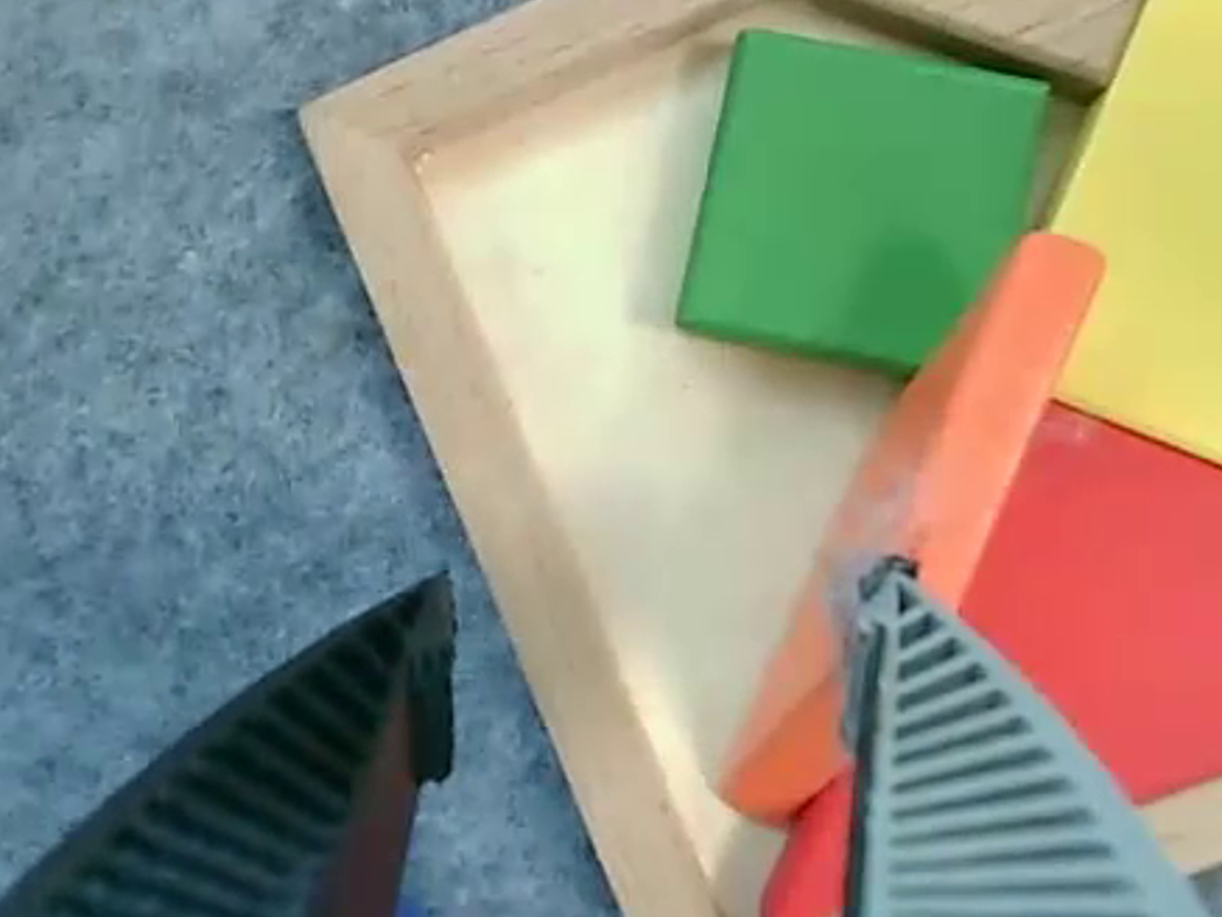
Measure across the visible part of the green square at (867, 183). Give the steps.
Physical span ≈ 3.4 cm
Edge pixels: (833, 357), (893, 55)
Span in the image = √((893 - 833)² + (357 - 55)²) = 308 px
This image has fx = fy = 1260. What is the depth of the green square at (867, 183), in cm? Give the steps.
Depth = focal length × physical span / span in the image = 1260 × 3.4 / 308 = 13.9 cm
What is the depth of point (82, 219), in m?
0.16
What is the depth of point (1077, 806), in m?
0.09
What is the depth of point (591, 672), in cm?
14.9
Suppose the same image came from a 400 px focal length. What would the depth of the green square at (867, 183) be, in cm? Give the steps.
Depth = focal length × physical span / span in the image = 400 × 3.4 / 308 = 4.4 cm
